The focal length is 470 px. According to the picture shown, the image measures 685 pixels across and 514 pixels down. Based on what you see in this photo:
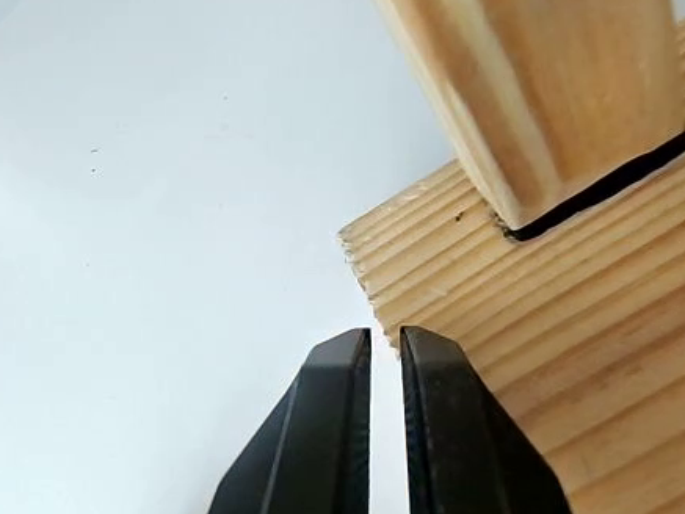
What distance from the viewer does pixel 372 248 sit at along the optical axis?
0.429ft

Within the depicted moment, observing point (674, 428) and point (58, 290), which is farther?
point (58, 290)

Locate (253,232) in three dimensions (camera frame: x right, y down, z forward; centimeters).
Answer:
(-2.9, -0.7, 15.7)

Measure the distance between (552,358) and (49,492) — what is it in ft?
0.455

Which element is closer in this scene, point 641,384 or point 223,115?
point 641,384

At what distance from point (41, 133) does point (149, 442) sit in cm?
18.9

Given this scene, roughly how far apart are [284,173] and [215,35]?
0.106 m

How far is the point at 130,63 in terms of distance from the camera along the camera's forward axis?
0.253 meters

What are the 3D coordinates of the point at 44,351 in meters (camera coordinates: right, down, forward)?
(-0.100, 0.032, 0.164)

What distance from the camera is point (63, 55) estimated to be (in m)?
0.291

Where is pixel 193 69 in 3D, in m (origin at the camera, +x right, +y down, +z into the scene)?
(-0.065, -0.082, 0.226)

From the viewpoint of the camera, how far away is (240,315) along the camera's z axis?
0.461 feet

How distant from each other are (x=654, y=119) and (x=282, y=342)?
0.103 m

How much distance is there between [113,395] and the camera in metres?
0.142

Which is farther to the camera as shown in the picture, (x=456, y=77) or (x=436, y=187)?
(x=436, y=187)

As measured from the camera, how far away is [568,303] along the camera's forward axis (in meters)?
0.101

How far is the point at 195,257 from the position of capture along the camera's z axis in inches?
6.34

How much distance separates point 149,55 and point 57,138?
5.9cm

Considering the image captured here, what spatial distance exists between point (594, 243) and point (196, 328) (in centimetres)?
11.1

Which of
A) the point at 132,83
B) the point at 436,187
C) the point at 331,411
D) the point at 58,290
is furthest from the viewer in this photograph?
the point at 132,83

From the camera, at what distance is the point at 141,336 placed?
151mm

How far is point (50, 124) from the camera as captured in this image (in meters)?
0.252

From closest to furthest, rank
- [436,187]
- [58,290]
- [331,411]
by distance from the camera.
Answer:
1. [331,411]
2. [436,187]
3. [58,290]
